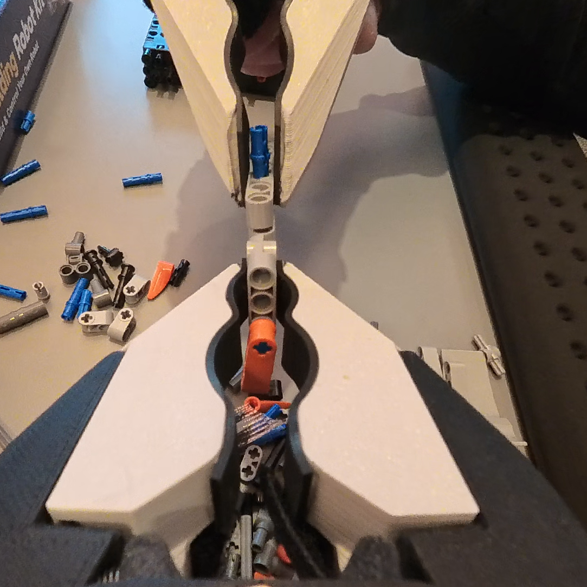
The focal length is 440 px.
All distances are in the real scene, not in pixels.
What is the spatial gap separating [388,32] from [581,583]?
291 millimetres

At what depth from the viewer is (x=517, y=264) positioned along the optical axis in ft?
0.836

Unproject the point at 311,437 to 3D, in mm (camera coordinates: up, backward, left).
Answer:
(-25, -75, -3)

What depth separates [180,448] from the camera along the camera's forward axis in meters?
0.071

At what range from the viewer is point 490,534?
62 mm

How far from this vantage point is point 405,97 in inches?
14.40

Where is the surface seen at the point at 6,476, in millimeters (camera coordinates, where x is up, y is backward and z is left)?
(-29, -64, 46)

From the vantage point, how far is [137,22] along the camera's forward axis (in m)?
0.368

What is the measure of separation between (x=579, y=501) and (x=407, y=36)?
261mm

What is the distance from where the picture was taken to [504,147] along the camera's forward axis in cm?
31.4

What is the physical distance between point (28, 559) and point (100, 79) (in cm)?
34.2

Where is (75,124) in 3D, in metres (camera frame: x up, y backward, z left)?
(0.111, -0.286, 0.147)

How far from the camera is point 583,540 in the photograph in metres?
0.062

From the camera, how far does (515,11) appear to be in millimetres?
264

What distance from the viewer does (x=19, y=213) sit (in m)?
0.232
